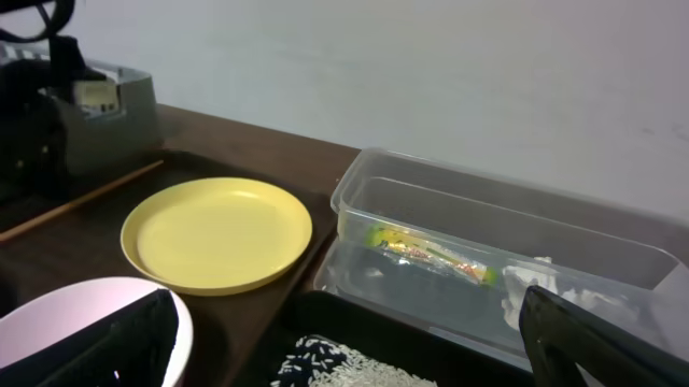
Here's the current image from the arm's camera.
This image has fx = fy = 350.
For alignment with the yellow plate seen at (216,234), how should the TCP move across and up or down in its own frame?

left: 5.3 inches; down: 4.9 inches

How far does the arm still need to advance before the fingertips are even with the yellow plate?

9.7 inches

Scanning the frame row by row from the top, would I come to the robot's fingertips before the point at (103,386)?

yes

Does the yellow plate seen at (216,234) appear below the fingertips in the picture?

no

